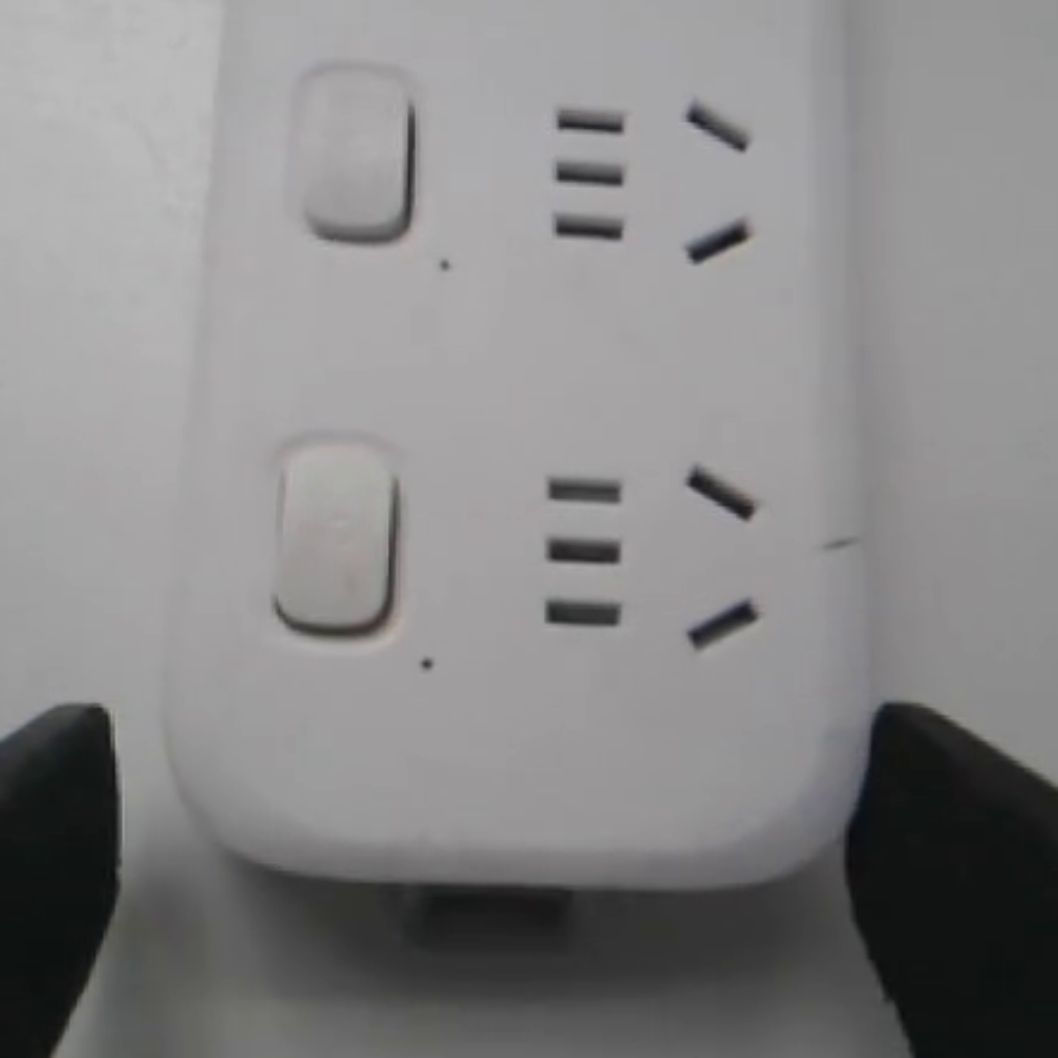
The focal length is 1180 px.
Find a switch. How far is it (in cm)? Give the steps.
Location: (356, 109)
Edges: (296, 153), (411, 153)
Size in the image = 411 - 296 = 115 px
Actual size ~ 1.2 cm
Depth = focal length * actual size / size in the image = 1180 * 1.2 / 115 = 12.3 cm
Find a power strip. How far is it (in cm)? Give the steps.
Location: (521, 617)
Edges: (193, 443), (852, 443)
Size in the image = 852 - 193 = 659 px
Actual size ~ 6.9 cm
Depth = focal length * actual size / size in the image = 1180 * 6.9 / 659 = 12.4 cm
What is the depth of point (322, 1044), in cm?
13.1
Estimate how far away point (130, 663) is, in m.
0.139
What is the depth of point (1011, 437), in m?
0.157
